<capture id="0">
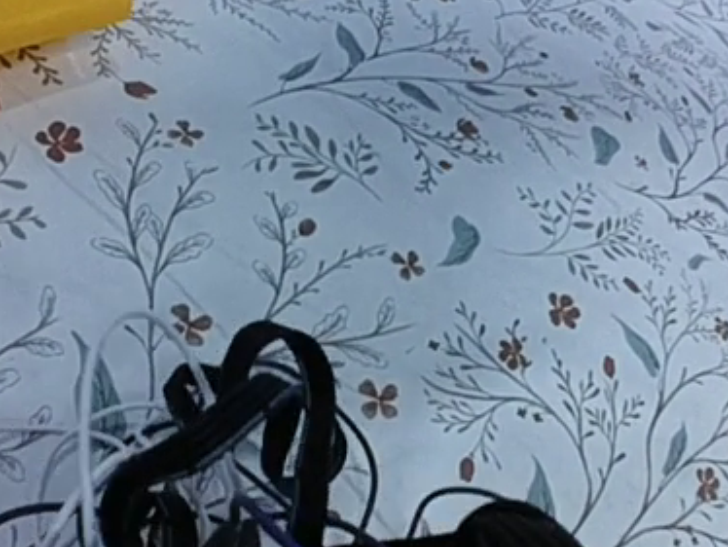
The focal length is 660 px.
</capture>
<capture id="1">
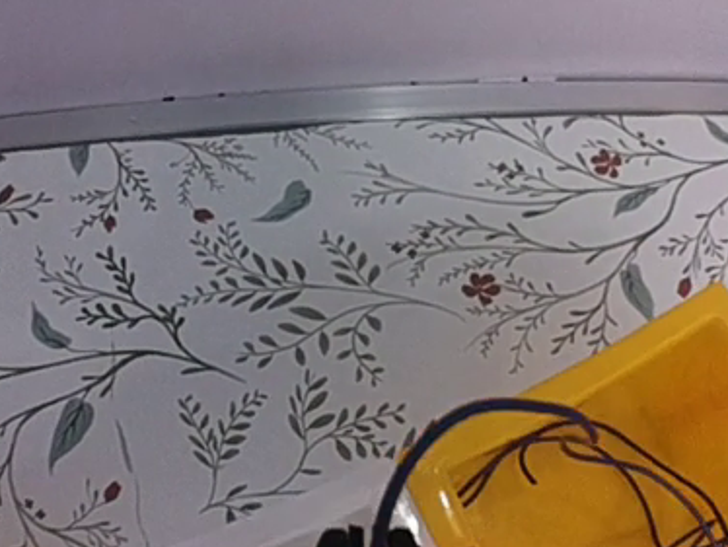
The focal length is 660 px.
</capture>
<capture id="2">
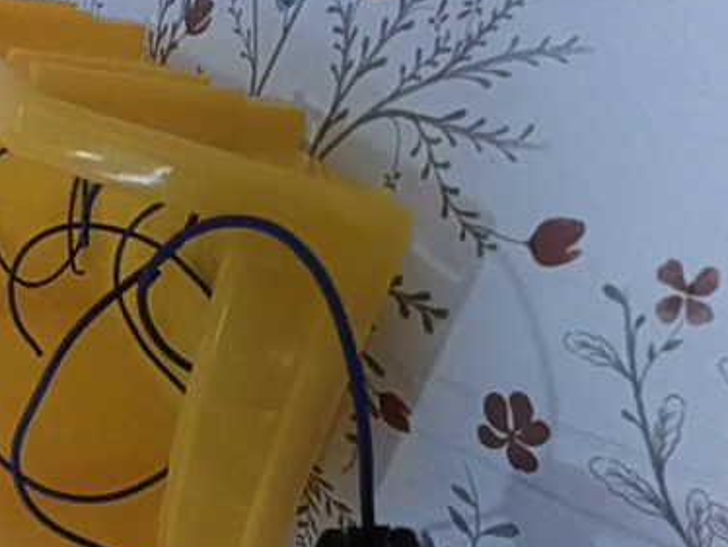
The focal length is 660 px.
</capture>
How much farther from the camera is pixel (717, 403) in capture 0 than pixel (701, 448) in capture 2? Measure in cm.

16.1

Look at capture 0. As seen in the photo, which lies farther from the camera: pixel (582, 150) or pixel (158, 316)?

pixel (582, 150)

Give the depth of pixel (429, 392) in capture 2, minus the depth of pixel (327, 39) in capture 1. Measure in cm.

-16.0

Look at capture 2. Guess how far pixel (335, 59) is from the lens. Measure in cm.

15.1

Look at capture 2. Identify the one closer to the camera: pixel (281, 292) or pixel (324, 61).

pixel (281, 292)

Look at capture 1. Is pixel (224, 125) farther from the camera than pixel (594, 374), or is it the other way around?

pixel (224, 125)

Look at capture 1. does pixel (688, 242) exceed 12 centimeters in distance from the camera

Yes

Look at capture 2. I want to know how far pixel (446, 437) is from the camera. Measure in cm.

14.1

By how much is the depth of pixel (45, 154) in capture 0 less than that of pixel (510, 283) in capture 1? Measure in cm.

7.7

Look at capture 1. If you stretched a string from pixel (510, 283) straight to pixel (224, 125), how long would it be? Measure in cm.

15.6

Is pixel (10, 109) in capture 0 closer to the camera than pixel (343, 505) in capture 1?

No

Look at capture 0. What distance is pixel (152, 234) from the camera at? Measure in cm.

20.3

